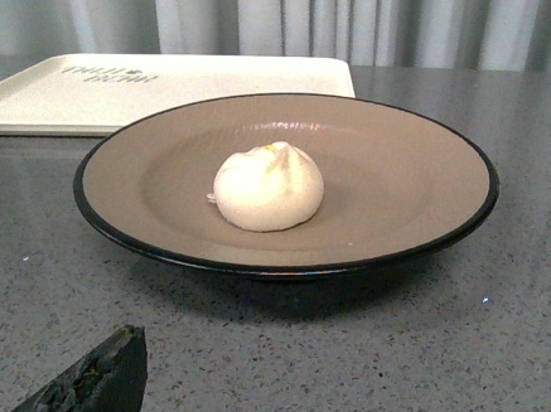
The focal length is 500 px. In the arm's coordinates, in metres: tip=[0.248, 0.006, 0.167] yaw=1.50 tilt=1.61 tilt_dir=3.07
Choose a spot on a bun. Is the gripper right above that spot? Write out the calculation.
Bun: at (269, 185)
Where the gripper would land: below the picture
Gap right in the picture ≈ -0.024 m
Gap up in the picture ≈ 0.150 m
Picture right, in the arm's axes = (cos(yaw), sin(yaw)) = (cos(1.50), sin(1.50)) = (0.071, 0.997)
Picture up, in the arm's axes = (-sin(yaw), cos(yaw)) = (-0.997, 0.071)
Move = gap right * picture right + gap up * picture up = -0.024 * (0.071, 0.997) + 0.150 * (-0.997, 0.071) = (-0.151, -0.013) m
Target = tip + move = (0.248, 0.006) + (-0.151, -0.013) = (0.097, -0.007) m
Distance to move = sqrt((-0.151)^2 + (-0.013)^2) = 0.152 m
Lined up (within 0.02 m)? 0.152 >= 0.02, so no
